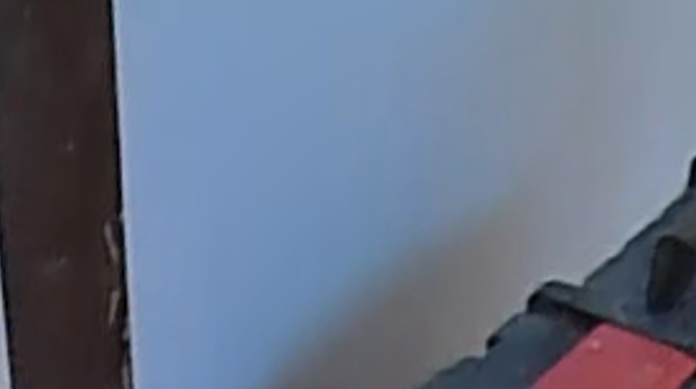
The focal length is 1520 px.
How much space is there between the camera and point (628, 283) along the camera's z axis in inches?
37.16

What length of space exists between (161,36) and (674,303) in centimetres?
34.0

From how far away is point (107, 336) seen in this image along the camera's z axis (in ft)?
2.08

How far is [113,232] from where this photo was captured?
0.61 m

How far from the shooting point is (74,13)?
1.804ft

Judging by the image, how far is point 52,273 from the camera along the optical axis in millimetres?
589

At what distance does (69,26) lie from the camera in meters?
0.55

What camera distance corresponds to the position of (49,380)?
606mm

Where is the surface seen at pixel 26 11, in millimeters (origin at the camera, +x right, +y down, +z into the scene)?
(-107, -61, 516)

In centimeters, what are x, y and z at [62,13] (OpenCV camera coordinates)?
(-9.9, -6.3, 54.0)

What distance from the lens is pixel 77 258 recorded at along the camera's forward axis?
59.7cm

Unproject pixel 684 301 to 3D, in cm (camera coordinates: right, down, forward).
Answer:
(20.2, 6.4, 90.2)

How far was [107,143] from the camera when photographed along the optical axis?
1.956 feet
